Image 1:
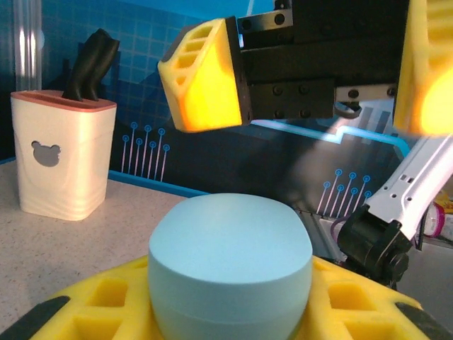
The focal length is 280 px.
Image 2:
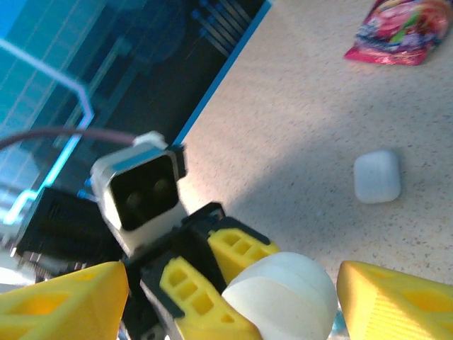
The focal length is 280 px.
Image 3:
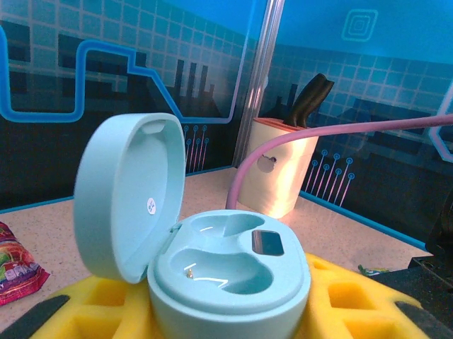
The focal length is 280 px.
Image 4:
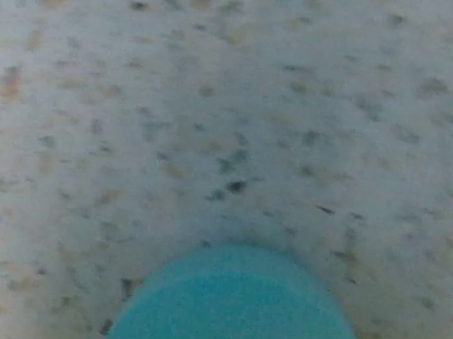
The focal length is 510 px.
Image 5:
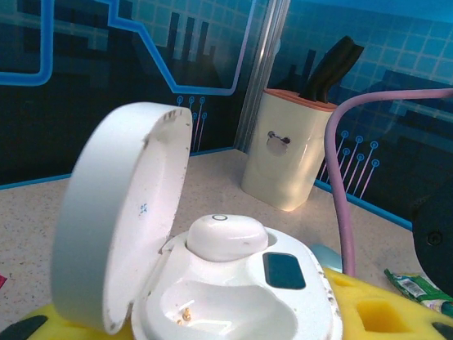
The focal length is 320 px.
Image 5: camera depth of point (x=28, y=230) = 15 inches
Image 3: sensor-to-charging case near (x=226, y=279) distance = 3 inches
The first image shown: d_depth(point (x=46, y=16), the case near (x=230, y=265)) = 23 inches
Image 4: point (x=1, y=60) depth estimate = 4 inches
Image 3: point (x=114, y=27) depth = 20 inches
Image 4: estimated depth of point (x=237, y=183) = 4 inches
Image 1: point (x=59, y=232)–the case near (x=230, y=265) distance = 19 inches
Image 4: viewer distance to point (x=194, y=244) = 4 inches
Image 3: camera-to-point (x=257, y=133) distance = 24 inches
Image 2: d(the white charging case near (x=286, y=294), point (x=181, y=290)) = 2 inches
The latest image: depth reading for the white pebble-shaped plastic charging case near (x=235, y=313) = 2 inches
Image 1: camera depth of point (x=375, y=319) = 2 inches
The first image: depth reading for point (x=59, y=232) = 18 inches
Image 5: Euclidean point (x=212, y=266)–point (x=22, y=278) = 13 inches
